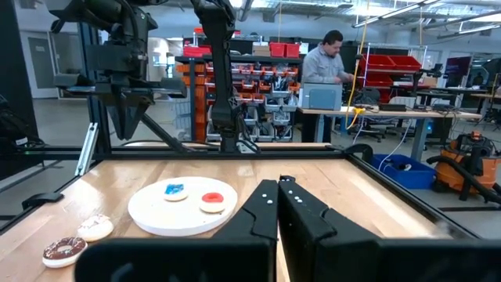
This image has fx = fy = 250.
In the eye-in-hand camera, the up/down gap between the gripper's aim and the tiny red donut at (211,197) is 0.206 m down.
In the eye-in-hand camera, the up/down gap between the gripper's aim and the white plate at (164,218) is 0.213 m down.
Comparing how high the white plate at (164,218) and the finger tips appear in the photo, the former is lower.
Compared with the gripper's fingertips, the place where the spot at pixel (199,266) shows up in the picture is lower.
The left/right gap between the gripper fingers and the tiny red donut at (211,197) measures 0.086 m to the left.
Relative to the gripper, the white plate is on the left.
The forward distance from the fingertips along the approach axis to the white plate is 0.257 m.
